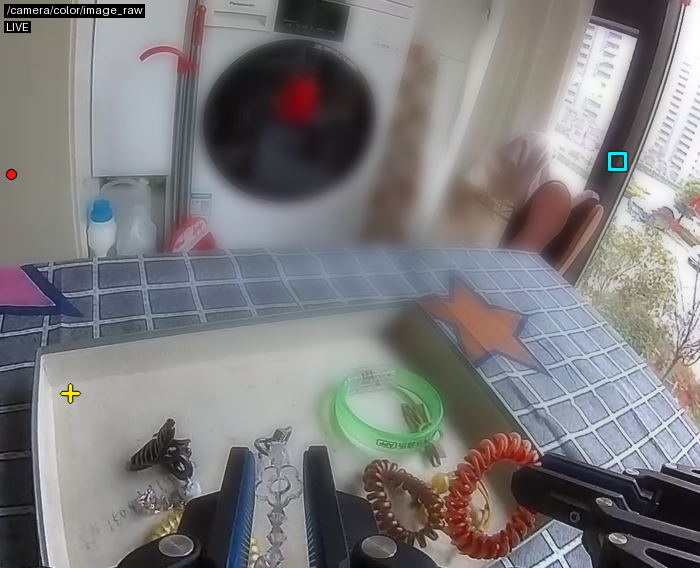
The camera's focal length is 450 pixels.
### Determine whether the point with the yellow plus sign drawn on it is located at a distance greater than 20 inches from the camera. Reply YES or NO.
NO

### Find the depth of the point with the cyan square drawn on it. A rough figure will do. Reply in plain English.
The point with the cyan square drawn on it has a depth from the camera of 42 inches.

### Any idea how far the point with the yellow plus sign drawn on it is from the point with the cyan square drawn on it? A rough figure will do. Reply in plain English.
Going straight from the point with the yellow plus sign drawn on it to the point with the cyan square drawn on it covers 53 inches.

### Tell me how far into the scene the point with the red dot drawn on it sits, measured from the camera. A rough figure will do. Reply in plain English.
Seen from the camera, the point with the red dot drawn on it lies at a depth of 29 inches.

